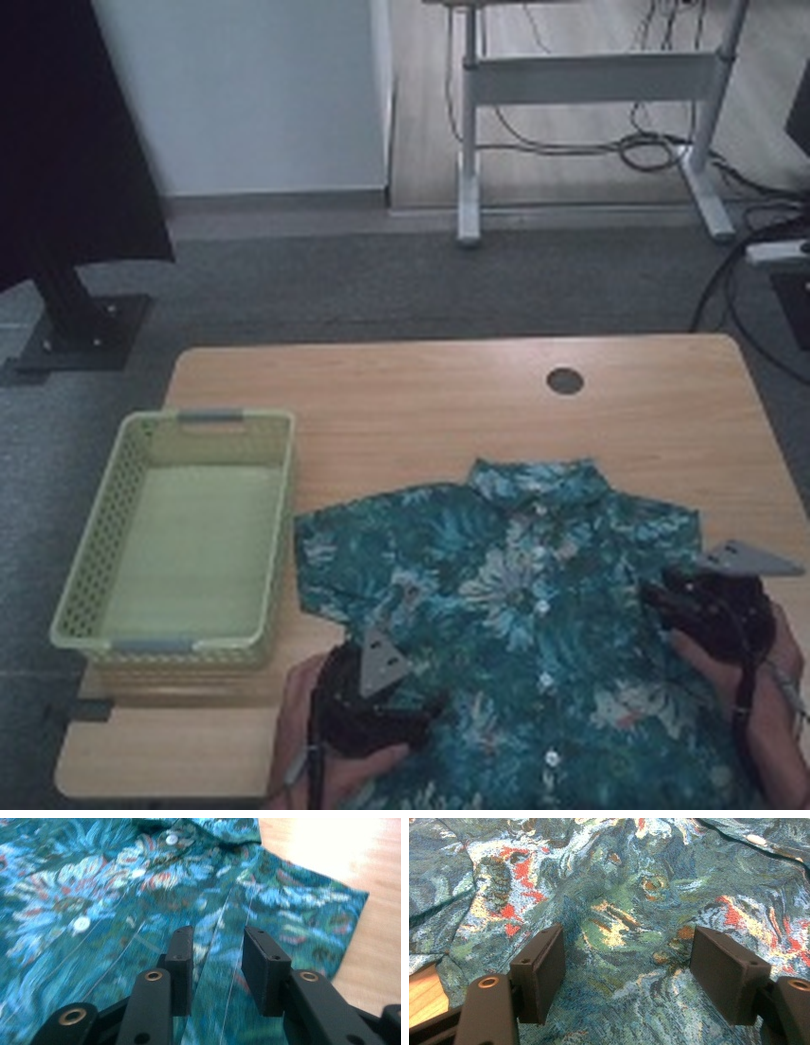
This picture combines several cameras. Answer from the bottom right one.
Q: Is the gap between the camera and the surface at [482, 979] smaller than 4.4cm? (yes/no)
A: No.
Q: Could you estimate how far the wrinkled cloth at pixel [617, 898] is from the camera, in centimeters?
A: It's 13cm away.
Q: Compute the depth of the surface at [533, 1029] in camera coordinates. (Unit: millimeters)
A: The surface at [533, 1029] sits about 84mm away.
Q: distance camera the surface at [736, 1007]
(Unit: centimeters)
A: Roughly 7cm from the viewpoint.
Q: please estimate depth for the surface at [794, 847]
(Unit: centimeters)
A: 14cm, roughly.
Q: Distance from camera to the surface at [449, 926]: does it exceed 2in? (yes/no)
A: Yes.
